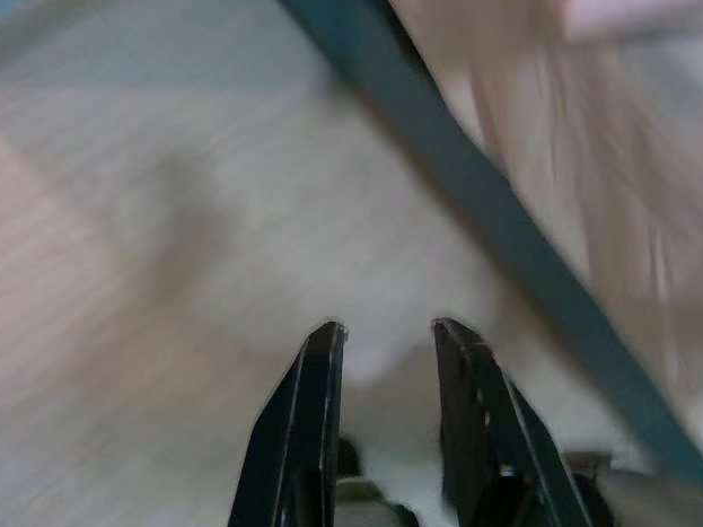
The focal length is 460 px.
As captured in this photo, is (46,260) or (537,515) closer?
(537,515)

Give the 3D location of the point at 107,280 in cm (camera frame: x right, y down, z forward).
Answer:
(-35.9, 2.5, 68.0)

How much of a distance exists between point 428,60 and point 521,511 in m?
0.45

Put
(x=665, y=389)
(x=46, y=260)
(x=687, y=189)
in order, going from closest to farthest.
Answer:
(x=687, y=189), (x=665, y=389), (x=46, y=260)

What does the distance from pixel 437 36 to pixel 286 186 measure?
0.37 meters

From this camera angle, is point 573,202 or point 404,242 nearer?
point 573,202

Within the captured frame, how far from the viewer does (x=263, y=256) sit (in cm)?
69.5

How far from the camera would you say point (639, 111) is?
1.054ft

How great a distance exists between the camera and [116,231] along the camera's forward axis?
69.5 centimetres

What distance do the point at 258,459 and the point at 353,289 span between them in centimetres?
62.4

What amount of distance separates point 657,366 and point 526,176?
0.776 feet

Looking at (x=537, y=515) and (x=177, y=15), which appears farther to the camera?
(x=177, y=15)

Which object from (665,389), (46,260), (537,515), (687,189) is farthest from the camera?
(46,260)

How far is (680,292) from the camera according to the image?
0.39 metres

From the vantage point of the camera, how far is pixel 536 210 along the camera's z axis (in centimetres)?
46.4

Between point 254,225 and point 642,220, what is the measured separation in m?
0.51

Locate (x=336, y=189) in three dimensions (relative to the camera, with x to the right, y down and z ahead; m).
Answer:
(-0.023, -0.118, 0.731)

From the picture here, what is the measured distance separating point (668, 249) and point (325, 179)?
19.21 inches

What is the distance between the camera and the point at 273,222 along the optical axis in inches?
27.89

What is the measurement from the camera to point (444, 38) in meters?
0.41

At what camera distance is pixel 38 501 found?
2.035 ft

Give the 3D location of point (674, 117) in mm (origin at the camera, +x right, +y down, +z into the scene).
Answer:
(221, -100, 309)

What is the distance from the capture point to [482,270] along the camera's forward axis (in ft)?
2.40
